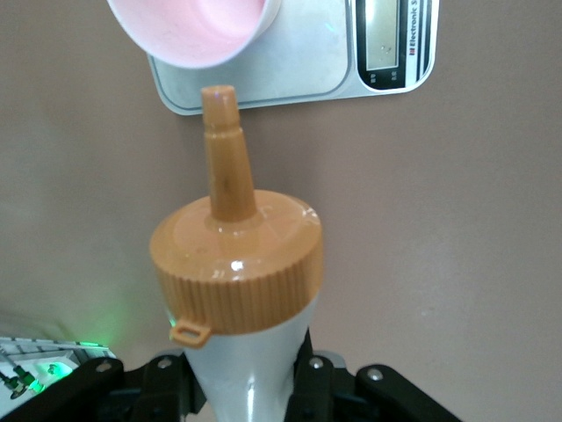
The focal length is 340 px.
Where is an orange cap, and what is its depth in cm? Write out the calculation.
Location: (237, 255)
Edges: (202, 100), (257, 330)
Size in pixels = √((257 - 202)² + (330 - 100)²) = 236 px
True size ≈ 5.6 cm
Depth = focal length × true size / size in pixels = 340 × 5.6 / 236 = 8.1 cm
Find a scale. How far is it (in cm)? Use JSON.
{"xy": [325, 48], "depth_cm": 22.4}
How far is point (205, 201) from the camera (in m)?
0.096
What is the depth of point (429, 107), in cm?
26.3
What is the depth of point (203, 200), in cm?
9.7
